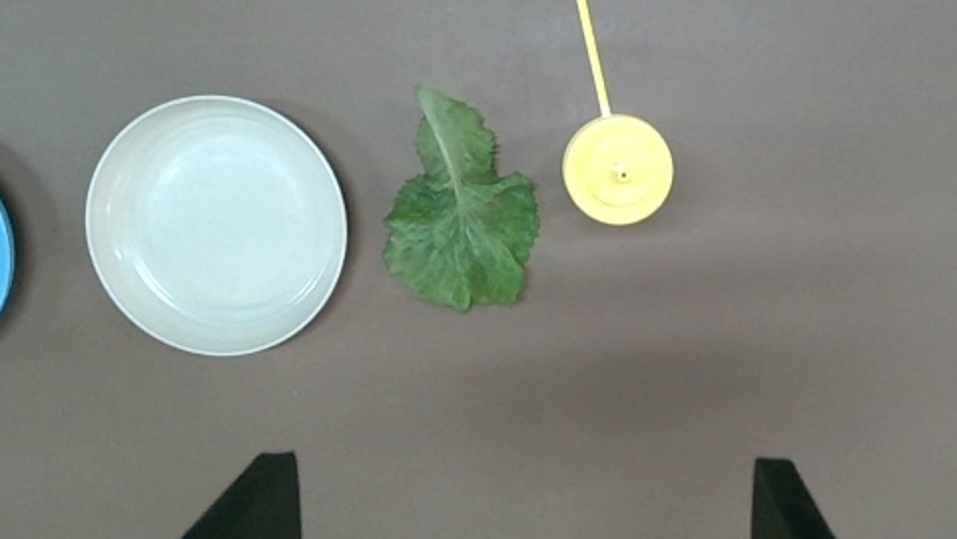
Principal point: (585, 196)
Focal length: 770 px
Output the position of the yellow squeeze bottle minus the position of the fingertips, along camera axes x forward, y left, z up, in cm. (27.5, -3.1, 7.7)
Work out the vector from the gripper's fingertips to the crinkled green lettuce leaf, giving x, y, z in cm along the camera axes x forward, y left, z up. (42.1, 8.1, 3.9)
